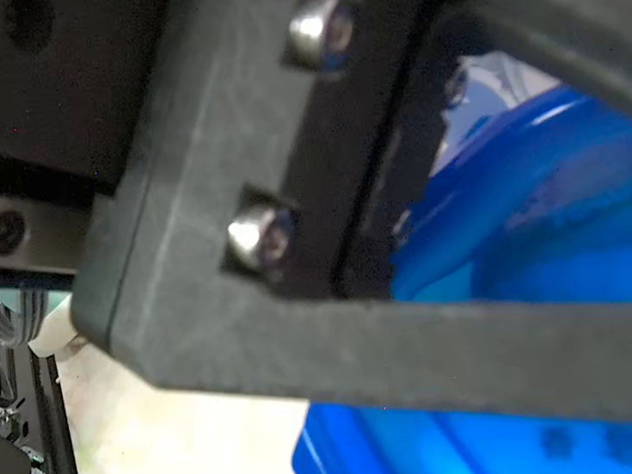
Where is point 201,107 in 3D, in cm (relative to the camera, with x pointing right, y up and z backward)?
(-1.3, 1.3, -6.3)

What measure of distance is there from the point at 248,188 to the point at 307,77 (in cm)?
1.2

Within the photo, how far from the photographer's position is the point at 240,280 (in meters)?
0.064

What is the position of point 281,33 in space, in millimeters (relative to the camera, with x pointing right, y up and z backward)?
(-4, 19, -63)

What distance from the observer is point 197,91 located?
6.4 centimetres

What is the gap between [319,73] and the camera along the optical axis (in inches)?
2.53

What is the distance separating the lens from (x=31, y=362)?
47.5cm

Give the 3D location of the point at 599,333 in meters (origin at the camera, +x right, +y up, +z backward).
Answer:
(0.024, -0.008, -0.060)

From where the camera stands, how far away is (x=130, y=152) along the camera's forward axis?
0.070m

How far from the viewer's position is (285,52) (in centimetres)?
6.3

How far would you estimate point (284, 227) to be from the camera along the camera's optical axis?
66mm

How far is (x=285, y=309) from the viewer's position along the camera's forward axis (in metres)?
0.063

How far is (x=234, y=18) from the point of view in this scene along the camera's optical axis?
0.062m
